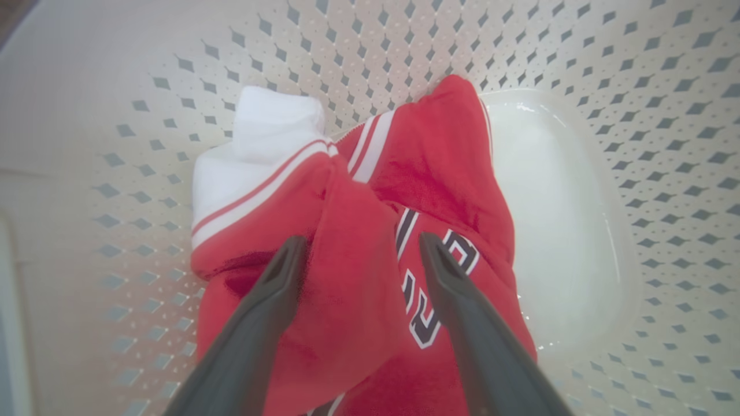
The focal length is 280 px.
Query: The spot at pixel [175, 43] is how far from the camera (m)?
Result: Roughly 0.133 m.
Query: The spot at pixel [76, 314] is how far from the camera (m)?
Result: Roughly 0.114 m.
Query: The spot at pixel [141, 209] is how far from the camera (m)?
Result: Roughly 0.155 m.
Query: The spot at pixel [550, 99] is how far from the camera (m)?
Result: Roughly 0.189 m.
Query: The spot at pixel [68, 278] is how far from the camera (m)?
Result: Roughly 0.115 m.
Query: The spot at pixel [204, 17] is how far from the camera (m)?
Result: Roughly 0.128 m.
